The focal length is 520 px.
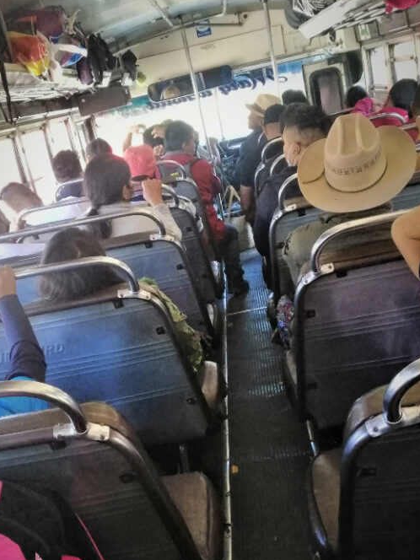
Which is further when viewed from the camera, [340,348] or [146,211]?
[146,211]

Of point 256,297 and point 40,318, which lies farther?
point 256,297

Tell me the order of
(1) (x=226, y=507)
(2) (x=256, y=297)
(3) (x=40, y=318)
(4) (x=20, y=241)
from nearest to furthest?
(3) (x=40, y=318) < (1) (x=226, y=507) < (4) (x=20, y=241) < (2) (x=256, y=297)

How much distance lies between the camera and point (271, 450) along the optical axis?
3130 millimetres

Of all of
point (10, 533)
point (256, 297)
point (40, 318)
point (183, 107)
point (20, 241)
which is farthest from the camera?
point (183, 107)

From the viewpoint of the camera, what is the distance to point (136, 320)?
2206 mm

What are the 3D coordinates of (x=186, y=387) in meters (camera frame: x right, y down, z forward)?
(-0.11, 0.50, 2.40)

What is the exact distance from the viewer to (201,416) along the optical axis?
2480mm

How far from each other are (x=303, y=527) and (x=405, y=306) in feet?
4.09

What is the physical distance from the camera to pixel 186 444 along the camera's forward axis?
9.79 ft

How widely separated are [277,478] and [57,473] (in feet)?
6.01

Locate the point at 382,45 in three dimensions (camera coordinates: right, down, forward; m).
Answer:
(2.60, -3.56, 8.34)

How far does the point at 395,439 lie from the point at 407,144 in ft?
5.81

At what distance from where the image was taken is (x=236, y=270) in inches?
226

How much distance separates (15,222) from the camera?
4408 millimetres

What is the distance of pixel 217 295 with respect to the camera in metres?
4.69

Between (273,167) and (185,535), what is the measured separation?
10.6ft

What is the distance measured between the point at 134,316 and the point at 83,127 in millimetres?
9463

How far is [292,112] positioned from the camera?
12.5 feet

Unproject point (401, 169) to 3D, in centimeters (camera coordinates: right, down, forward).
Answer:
(91, -53, 260)

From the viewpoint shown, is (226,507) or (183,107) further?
(183,107)

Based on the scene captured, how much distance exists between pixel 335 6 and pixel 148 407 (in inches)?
146

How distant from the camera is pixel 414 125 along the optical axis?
4278 mm
